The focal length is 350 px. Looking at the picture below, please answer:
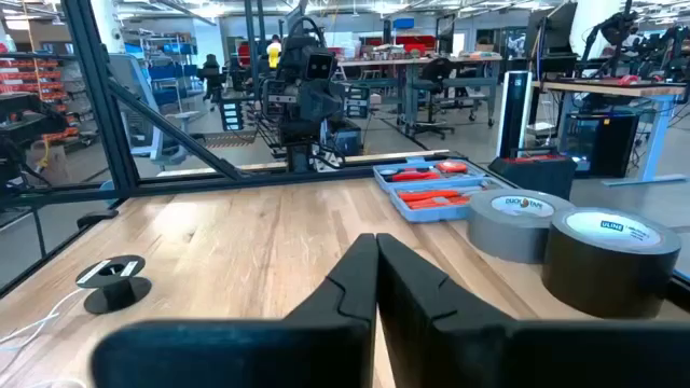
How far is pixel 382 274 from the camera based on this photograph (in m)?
0.085

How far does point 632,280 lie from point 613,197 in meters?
2.758

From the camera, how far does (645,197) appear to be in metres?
2.457

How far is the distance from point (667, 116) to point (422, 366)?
357.2 centimetres

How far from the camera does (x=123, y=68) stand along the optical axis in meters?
1.916

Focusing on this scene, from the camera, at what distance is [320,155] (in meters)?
0.796

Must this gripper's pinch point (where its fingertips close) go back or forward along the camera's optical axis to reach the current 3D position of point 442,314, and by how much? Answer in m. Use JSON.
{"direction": "back", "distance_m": 0.049}

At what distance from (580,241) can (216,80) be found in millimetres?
2502

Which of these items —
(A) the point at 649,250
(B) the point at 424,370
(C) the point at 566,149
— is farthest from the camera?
(C) the point at 566,149

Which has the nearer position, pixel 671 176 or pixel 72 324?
pixel 72 324

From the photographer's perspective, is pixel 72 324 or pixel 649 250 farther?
pixel 72 324

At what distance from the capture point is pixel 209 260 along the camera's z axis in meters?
0.470

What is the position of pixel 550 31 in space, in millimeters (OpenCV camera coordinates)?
(2122, -1628, 3522)

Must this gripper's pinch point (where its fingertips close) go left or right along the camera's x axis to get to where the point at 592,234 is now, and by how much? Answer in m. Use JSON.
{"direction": "right", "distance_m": 0.246}

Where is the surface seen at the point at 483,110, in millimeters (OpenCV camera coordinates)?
(2090, -1195, 5162)

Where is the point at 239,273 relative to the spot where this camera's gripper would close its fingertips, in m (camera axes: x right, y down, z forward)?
(-0.141, 0.086, 0.326)

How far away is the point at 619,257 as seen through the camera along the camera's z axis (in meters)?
0.308

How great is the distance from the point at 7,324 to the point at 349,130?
2449 millimetres

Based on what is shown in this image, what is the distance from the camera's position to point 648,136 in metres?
2.750

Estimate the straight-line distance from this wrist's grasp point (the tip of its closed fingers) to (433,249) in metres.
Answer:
0.381

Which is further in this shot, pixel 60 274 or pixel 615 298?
pixel 60 274

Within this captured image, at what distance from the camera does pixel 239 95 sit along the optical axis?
7.674 ft

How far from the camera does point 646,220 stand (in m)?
0.364

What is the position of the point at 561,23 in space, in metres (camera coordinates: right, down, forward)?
(2.202, -1.693, 3.470)

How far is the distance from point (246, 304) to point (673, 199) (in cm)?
316.7

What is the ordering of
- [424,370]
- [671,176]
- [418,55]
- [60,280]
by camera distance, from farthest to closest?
[418,55], [671,176], [60,280], [424,370]

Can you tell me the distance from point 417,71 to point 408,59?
211 millimetres
